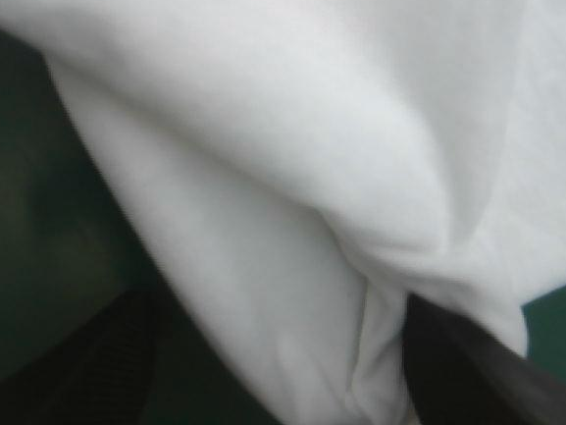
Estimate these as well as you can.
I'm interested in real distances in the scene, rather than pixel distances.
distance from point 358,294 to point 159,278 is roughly 5 centimetres
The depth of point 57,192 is 11 centimetres.
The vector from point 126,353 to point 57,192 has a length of 4 centimetres.
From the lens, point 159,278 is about 12 centimetres away.
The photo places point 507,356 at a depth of 9 centimetres.
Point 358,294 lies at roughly 12 centimetres from the camera.
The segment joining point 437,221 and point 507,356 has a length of 3 centimetres.
